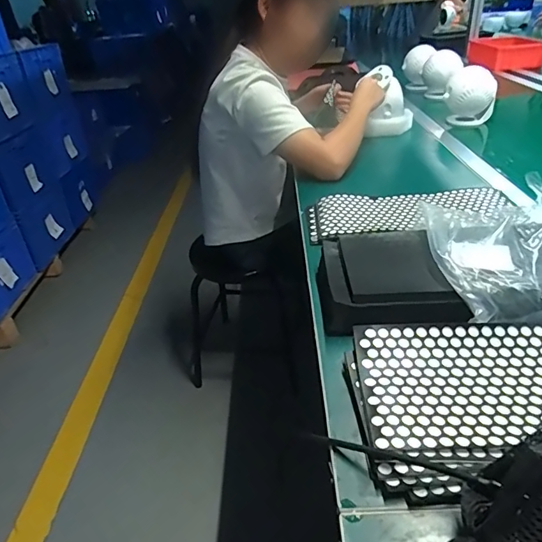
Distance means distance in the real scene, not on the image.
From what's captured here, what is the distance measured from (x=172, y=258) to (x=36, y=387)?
772 millimetres

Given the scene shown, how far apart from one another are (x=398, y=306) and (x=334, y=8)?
77.9 centimetres

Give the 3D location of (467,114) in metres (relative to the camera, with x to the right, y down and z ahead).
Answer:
(0.504, -0.401, 1.107)

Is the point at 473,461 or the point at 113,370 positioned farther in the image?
the point at 113,370

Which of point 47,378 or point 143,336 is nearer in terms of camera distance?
point 143,336

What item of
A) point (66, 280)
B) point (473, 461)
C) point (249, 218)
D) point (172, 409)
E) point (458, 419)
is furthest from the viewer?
point (66, 280)

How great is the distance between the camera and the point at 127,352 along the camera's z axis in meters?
1.55

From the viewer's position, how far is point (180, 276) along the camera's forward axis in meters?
1.79

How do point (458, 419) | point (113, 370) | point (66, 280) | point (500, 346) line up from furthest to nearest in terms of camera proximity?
point (66, 280), point (113, 370), point (500, 346), point (458, 419)

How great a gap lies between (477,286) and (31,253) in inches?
69.36

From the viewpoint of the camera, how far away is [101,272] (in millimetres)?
2148

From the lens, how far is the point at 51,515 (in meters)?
1.11

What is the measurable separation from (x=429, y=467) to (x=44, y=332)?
187.4cm

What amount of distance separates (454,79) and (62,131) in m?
1.76

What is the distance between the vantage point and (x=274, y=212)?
1.07 m

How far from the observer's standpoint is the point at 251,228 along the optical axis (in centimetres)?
110.6

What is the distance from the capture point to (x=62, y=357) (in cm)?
185.1

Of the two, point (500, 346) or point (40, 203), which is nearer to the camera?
point (500, 346)

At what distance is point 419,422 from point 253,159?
0.76 m

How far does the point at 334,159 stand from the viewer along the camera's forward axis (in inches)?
32.94

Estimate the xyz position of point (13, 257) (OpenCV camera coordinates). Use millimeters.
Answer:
(-990, -52, 1651)

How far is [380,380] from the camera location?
0.41 m

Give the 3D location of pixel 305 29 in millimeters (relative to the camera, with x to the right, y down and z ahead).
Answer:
(74, -521, 928)
